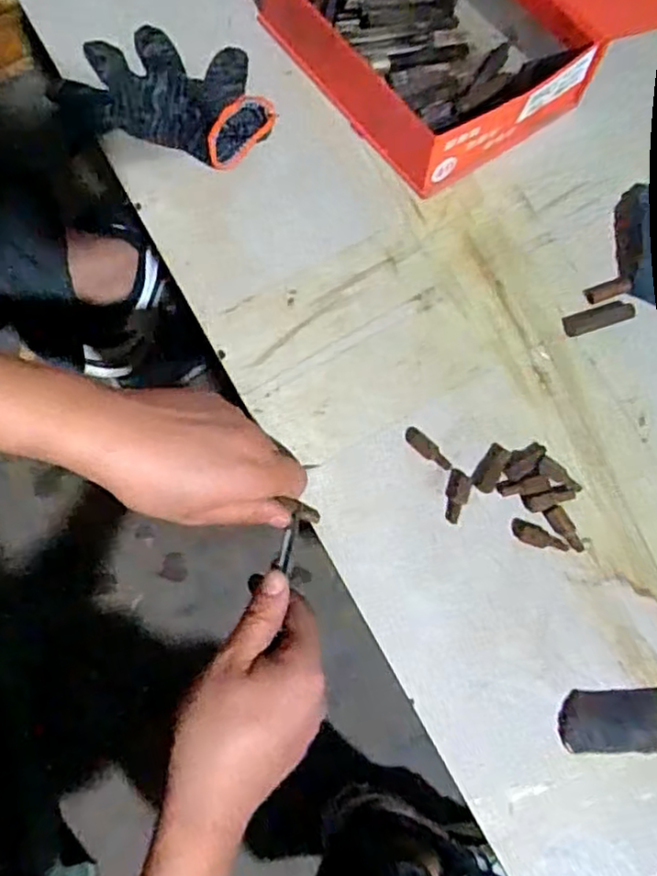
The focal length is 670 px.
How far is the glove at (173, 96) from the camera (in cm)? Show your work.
Edges: (54, 83), (266, 139)
Actual size ≈ 15.9 cm
Size in the image = √((266 − 54)² + (139 − 83)²) = 219 px
Distance = focal length × actual size / size in the image = 670 × 15.9 / 219 = 48.6 cm
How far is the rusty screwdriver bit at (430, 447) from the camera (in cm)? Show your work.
Edges: (405, 430), (450, 469)
Actual size ≈ 3.7 cm
Size in the image = √((450 − 405)² + (469 − 430)²) = 60 px
Distance = focal length × actual size / size in the image = 670 × 3.7 / 60 = 41.3 cm
